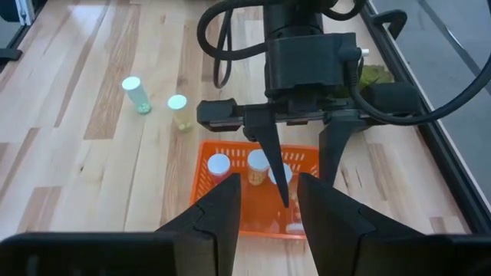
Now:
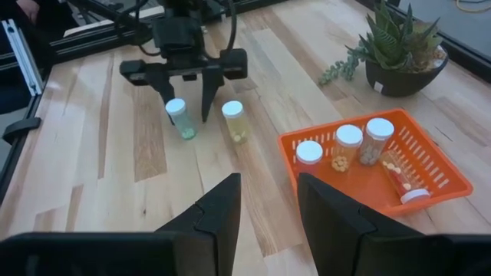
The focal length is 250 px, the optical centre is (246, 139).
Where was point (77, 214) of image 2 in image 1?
[27, 154]
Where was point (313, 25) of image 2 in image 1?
hidden
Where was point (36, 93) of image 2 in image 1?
[25, 23]
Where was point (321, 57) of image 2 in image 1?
hidden
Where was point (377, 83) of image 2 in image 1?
hidden
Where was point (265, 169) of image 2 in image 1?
[193, 162]
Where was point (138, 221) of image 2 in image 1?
[73, 175]
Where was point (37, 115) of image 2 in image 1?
[19, 47]
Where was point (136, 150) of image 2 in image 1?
[94, 110]
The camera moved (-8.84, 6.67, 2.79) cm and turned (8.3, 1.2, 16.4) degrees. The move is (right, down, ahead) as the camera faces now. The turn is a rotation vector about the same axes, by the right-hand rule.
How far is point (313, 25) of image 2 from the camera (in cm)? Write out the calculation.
In image 1: hidden, so can't triangulate
Depth ≈ 53.6 cm
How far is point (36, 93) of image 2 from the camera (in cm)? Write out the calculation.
In image 1: (25, 23)
Lens distortion: small
Corrected for the turn = (25, 23) rotated by (-8.3, -1.2, -16.4) degrees = (5, 127)
Disparity in y = 127 - 93 = 34 px
Pixels from centre = 127 - 139 = -12 px
Depth = (focal length * move down - pixels from centre * move ahead) / disparity = (250 * 6.67 - (-12) * 2.79) / 34 = (1667.5 - (-33.48)) / 34 = 1700.98 / 34 = 50.0 cm
